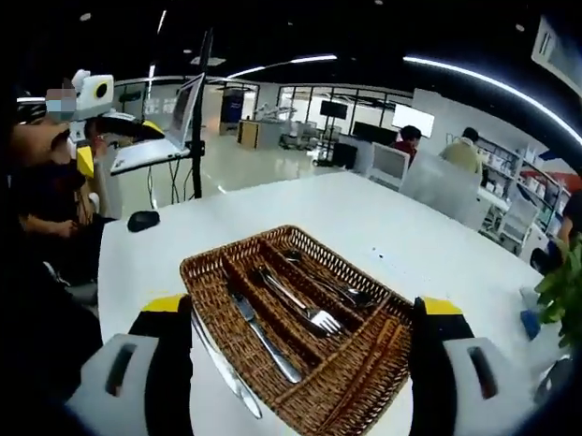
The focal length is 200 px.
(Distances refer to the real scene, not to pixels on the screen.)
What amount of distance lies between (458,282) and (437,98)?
569.0 cm

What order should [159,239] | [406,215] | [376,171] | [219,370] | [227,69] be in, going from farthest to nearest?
[227,69] → [376,171] → [406,215] → [159,239] → [219,370]

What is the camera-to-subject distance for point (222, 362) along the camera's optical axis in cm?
20.1

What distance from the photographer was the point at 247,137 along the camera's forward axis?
5000 mm

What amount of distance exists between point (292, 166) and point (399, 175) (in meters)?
2.643

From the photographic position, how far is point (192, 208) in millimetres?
538

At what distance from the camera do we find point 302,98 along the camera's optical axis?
5.797 m

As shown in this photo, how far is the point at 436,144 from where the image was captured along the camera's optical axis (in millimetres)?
3902

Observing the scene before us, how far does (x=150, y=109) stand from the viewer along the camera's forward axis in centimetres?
423.5

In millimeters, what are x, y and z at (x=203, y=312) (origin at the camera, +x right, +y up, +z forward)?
(-115, -123, 219)

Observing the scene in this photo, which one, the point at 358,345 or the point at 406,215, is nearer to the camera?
the point at 358,345

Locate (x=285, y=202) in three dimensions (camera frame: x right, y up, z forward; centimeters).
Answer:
(-1.7, 5.1, 64.7)

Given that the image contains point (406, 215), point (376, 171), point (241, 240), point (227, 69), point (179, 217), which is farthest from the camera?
point (227, 69)

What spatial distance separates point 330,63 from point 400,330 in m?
6.349

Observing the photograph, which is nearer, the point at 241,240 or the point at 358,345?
the point at 358,345

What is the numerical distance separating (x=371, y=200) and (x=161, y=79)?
682.3 cm

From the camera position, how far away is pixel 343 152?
4405mm

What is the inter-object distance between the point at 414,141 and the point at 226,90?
19.241 ft

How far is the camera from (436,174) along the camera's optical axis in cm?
85.4

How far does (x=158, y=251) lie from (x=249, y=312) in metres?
0.254

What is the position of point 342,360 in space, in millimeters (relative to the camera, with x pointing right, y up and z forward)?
(69, -200, 215)

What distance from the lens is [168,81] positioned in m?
4.188
